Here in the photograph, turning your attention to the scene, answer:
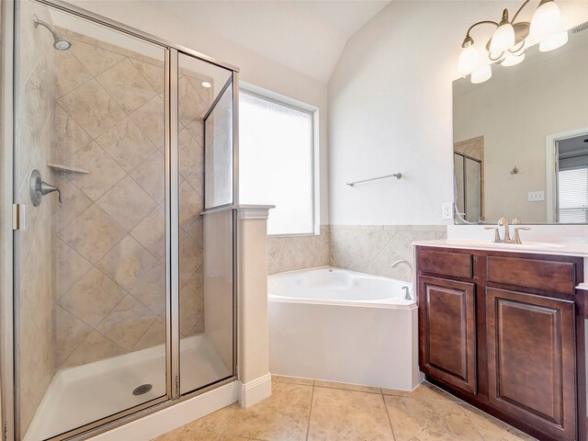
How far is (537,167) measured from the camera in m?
1.52

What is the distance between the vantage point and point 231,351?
1.50 meters

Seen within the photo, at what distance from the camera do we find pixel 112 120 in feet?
5.64

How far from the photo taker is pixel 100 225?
5.54ft

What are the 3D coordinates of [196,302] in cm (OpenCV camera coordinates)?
(-68, 57, 174)

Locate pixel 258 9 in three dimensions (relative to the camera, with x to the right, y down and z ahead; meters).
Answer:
(-0.30, -1.81, 2.16)

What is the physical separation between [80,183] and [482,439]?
8.53 feet

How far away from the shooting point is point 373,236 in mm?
2408

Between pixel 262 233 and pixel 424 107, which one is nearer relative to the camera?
pixel 262 233

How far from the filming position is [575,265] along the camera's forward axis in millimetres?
1027

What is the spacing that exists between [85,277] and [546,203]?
2888 millimetres

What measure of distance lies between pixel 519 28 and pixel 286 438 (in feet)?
8.70

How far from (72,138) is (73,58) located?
50cm

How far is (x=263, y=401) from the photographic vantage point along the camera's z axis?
1.46 metres

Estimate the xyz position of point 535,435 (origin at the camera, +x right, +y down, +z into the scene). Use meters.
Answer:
(1.12, 1.00, 1.16)

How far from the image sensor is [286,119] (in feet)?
8.98

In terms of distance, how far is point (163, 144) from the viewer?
1488 mm

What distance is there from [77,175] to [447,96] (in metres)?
2.62

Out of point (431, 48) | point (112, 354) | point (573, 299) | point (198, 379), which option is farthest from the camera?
point (431, 48)

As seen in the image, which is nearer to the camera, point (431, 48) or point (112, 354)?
point (112, 354)

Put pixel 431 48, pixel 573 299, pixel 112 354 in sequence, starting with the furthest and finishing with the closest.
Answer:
pixel 431 48 > pixel 112 354 > pixel 573 299

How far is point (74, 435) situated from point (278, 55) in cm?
303
